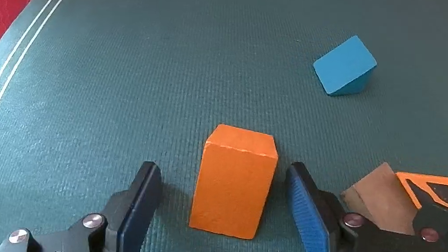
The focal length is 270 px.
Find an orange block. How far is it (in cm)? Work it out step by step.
Pixel: (239, 159)
Edges: (199, 174), (268, 189)
Size in pixels = √((268 - 199)² + (189 - 174)²) = 71 px
True size ≈ 2.9 cm
Distance = focal length × true size / size in pixels = 270 × 2.9 / 71 = 11.0 cm
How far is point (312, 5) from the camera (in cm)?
23.8
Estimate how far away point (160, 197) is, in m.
0.119
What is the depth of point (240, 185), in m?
0.105
